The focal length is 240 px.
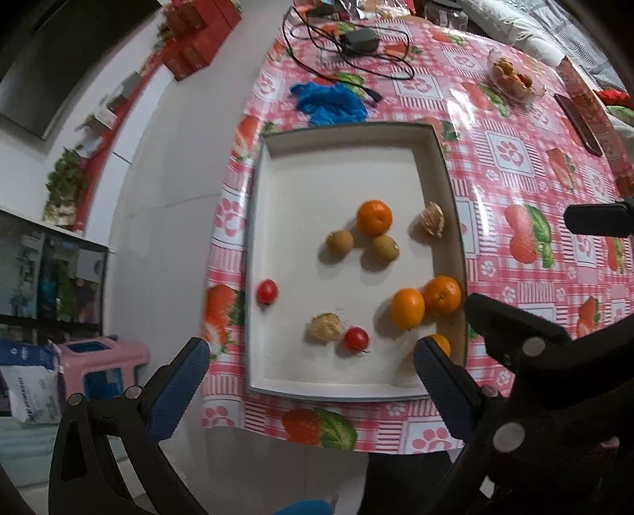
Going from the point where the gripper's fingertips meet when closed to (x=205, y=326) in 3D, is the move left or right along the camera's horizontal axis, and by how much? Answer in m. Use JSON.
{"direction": "left", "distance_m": 0.112}

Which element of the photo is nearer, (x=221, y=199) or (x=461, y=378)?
(x=461, y=378)

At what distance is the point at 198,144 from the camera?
1058 millimetres

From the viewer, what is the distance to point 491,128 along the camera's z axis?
23.5cm

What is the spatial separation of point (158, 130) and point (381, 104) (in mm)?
1608

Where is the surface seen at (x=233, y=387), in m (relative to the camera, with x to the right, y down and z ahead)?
(-0.089, 0.133, 0.246)

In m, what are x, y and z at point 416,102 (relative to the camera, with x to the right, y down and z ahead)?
(0.151, -0.243, 0.265)

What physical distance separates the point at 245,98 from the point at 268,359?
1.351 metres

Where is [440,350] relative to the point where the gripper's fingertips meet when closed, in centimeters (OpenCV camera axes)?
(5.5, -0.1, -4.1)

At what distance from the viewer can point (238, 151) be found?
0.907 feet

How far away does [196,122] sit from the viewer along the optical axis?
1107mm

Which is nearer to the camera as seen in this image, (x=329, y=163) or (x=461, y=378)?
(x=461, y=378)

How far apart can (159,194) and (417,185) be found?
1.255 metres

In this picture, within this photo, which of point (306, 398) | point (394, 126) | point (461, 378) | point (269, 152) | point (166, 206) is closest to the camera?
point (461, 378)

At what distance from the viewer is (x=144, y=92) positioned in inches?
40.43

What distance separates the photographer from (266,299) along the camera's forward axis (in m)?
0.241

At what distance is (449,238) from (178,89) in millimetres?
2091

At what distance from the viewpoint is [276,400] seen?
237 millimetres

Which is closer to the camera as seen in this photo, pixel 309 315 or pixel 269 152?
pixel 309 315

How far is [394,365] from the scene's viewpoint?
0.218 m

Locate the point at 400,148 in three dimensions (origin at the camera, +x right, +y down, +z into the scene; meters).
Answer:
(0.109, -0.148, 0.256)

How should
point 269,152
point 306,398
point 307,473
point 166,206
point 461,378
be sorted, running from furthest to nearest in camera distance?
point 166,206
point 307,473
point 269,152
point 306,398
point 461,378

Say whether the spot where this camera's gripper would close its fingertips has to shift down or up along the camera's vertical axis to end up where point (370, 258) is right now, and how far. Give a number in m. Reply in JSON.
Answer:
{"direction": "up", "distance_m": 0.046}

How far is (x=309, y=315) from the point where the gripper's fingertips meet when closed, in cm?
11.4

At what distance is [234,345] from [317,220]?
16.6 centimetres

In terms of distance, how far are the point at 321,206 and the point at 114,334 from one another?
136.6 centimetres

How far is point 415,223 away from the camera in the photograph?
23.8 cm
